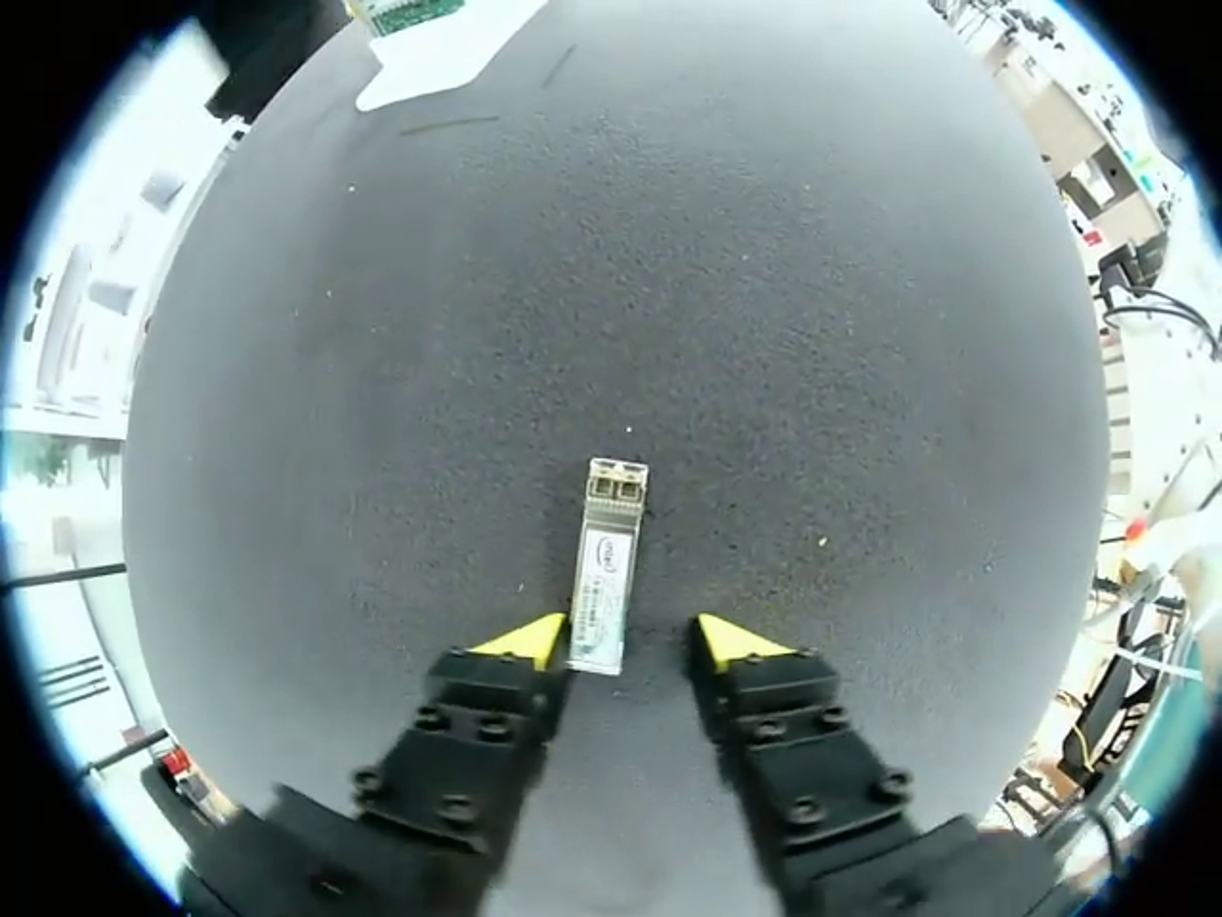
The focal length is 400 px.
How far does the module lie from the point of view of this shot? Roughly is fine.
9 centimetres
